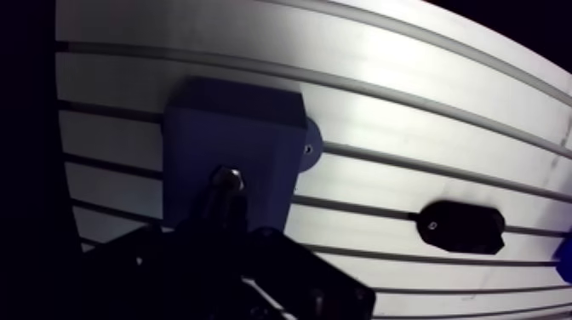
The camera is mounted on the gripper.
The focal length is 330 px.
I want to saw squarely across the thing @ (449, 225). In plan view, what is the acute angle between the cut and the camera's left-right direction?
89°
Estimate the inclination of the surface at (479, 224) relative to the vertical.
24°
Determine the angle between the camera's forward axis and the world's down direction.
27°
